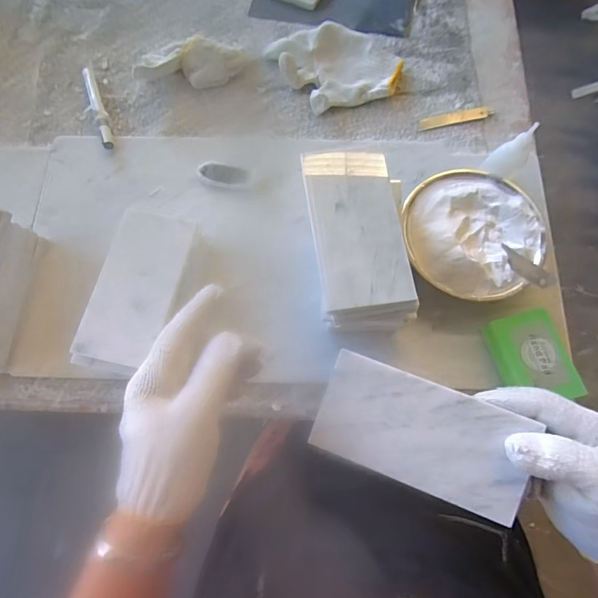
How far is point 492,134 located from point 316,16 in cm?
29.9

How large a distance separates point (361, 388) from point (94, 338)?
0.249 meters

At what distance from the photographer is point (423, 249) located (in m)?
0.420

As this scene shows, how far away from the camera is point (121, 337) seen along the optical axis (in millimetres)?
375

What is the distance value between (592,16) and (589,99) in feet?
0.897

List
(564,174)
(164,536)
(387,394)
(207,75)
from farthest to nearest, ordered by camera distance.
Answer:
(564,174), (207,75), (387,394), (164,536)

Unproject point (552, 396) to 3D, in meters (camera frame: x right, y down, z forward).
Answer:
(0.183, 0.071, 0.292)

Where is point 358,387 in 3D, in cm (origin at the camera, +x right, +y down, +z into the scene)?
(4.6, 6.8, 30.9)

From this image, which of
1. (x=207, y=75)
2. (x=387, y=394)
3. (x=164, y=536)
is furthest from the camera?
(x=207, y=75)

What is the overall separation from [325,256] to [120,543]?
24.6cm

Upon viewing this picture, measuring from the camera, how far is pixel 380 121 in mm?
523

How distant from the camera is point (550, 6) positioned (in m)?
1.508

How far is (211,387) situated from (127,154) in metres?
0.367

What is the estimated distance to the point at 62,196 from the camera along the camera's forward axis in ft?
1.597

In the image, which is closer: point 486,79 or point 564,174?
point 486,79

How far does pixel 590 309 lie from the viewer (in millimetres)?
1416

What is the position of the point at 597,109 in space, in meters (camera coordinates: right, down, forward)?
(1.015, -0.643, 1.371)

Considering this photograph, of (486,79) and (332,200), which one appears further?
(486,79)

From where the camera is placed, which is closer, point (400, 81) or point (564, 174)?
point (400, 81)

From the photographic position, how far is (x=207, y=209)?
1.575ft

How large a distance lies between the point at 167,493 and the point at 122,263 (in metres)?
0.226

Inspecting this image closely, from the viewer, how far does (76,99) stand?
1.774 feet

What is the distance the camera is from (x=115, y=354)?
0.374 meters
